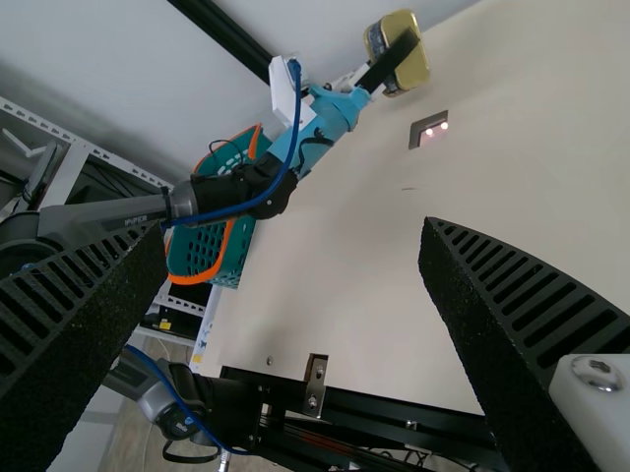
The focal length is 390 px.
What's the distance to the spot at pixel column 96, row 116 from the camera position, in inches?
That's 47.5 in.
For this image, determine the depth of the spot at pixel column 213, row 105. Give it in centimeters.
About 104.8 cm.
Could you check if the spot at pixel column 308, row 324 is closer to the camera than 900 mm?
yes
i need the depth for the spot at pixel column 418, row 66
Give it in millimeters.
Its depth is about 524 mm.
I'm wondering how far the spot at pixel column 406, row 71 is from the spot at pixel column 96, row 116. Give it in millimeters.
The distance is about 1073 mm.
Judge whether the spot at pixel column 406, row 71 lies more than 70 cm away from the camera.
no
